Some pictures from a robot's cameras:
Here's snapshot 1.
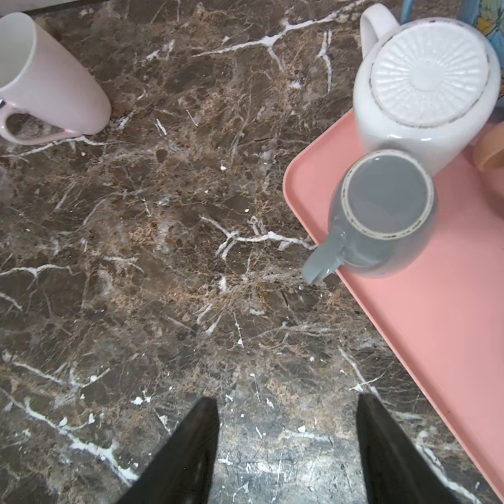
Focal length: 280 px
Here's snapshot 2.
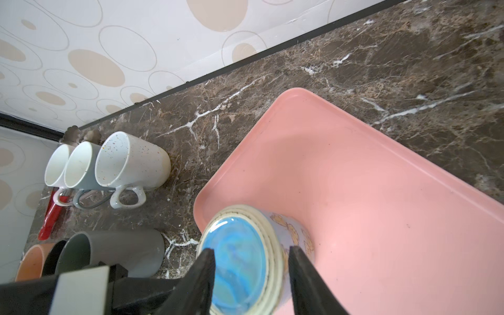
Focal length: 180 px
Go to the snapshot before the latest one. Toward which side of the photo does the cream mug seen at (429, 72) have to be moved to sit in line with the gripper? left
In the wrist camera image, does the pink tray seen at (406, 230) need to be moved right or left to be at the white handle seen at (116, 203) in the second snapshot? left
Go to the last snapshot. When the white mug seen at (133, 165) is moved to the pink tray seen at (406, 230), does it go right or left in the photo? right
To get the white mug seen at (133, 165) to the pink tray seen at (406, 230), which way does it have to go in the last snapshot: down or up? down
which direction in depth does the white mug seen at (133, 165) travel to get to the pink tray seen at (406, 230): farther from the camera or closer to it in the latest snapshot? closer
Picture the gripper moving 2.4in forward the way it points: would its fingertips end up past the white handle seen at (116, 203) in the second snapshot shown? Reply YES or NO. NO
